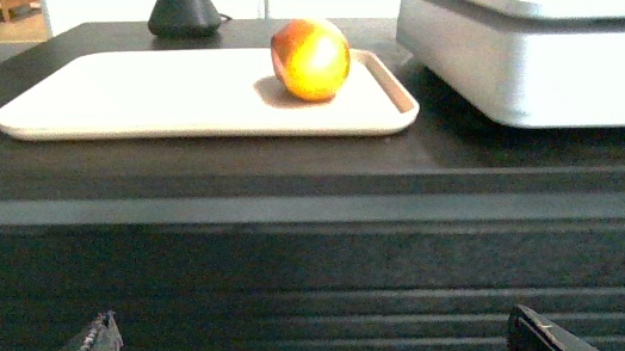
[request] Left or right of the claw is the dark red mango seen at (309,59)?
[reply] Right!
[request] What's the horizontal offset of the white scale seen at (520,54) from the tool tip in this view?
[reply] Best guess: 14.0 centimetres right.
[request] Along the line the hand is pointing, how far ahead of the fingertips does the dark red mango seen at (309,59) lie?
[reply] 30.2 centimetres ahead.
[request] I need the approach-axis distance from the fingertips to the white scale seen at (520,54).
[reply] Around 21.2 centimetres to go.
